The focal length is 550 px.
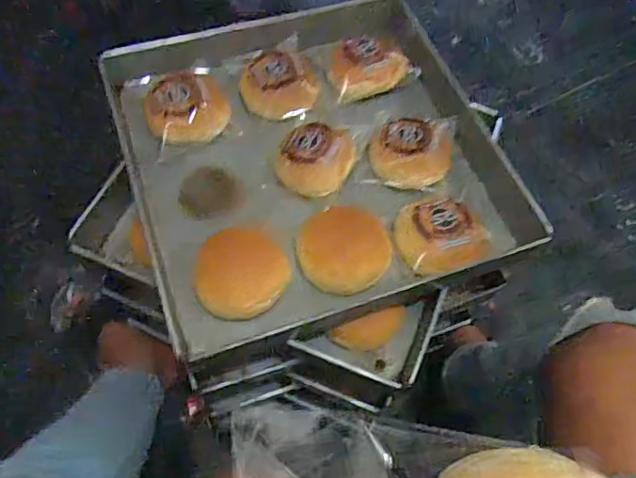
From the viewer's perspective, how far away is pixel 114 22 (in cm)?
72.3

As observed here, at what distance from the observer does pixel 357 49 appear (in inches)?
28.31

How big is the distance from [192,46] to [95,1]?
13.9cm

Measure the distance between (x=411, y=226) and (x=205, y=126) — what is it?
0.275 metres

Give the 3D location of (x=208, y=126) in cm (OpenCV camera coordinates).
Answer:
(-13.3, -13.6, 66.1)

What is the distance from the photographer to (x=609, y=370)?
17.88 inches

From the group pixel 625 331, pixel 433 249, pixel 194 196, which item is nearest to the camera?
pixel 625 331

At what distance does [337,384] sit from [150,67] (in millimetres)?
453

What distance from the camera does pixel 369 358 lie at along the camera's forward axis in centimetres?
62.1

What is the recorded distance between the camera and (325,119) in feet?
2.291

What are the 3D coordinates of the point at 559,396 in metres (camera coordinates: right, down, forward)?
(0.211, 0.138, 0.478)

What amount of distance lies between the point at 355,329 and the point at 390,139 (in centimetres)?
22.8

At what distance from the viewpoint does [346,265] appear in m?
0.596

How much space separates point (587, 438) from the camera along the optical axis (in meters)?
0.456

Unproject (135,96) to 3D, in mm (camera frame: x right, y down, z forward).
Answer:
(-223, -174, 668)

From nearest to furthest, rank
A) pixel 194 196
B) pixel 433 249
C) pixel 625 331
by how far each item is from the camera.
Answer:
pixel 625 331
pixel 433 249
pixel 194 196

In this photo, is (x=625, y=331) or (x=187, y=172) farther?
(x=187, y=172)

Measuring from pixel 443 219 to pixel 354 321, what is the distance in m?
0.153

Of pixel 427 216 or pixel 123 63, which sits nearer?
pixel 427 216

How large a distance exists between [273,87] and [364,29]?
14.8 cm

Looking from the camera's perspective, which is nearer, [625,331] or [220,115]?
[625,331]

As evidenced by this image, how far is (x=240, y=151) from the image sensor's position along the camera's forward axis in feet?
2.201

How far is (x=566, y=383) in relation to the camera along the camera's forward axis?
47.5 cm
